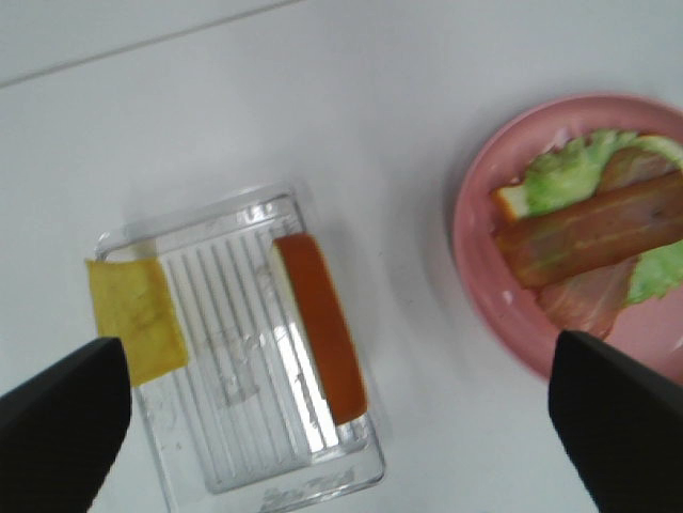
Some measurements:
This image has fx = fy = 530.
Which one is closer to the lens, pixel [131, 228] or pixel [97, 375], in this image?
pixel [97, 375]
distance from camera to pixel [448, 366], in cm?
37.0 cm
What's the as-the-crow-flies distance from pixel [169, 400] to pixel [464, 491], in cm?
21.3 cm
